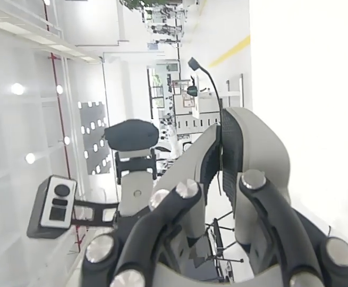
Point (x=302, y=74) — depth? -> About 40.6 cm.
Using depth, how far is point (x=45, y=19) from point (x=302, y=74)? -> ~777.2 cm
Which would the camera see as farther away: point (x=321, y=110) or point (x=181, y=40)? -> It would be point (x=181, y=40).
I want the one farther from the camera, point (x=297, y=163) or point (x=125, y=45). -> The more distant is point (x=125, y=45).
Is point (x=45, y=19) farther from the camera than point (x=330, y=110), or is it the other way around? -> Farther: point (x=45, y=19)
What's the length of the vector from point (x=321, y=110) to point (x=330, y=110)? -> approx 2.4 cm
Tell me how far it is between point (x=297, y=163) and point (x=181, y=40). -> Estimated: 648.4 cm.
